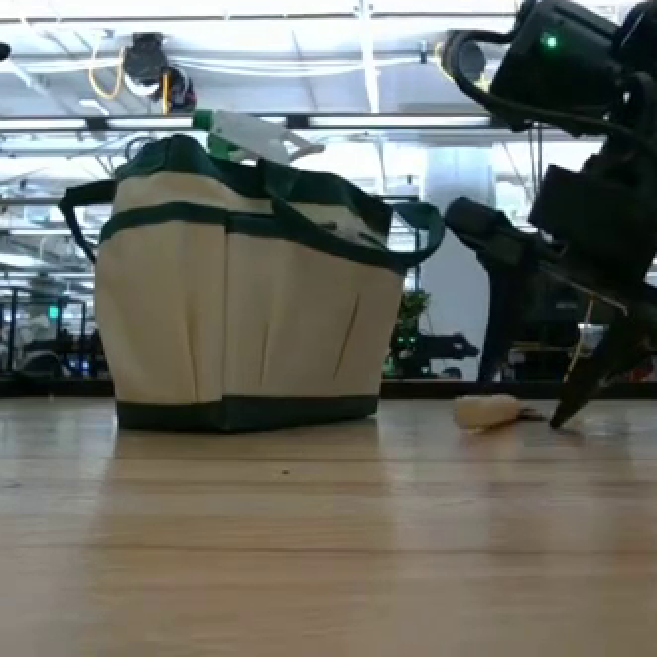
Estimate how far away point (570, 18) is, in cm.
38.0
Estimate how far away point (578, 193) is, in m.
0.304
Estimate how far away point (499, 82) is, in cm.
37.4
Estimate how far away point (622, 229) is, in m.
0.304
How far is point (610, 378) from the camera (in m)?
0.365
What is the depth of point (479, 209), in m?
0.382
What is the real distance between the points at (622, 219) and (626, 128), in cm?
9.4
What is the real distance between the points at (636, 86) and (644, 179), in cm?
6.6
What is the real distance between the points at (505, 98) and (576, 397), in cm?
17.8
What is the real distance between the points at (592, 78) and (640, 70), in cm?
3.4
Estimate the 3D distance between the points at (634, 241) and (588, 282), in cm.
7.0
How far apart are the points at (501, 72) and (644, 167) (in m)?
0.096
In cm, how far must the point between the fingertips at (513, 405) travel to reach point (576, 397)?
3.8
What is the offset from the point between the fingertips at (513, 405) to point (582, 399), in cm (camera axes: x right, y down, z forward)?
3.6, -0.6, -1.5
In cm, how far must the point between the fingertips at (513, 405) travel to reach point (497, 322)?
4.9
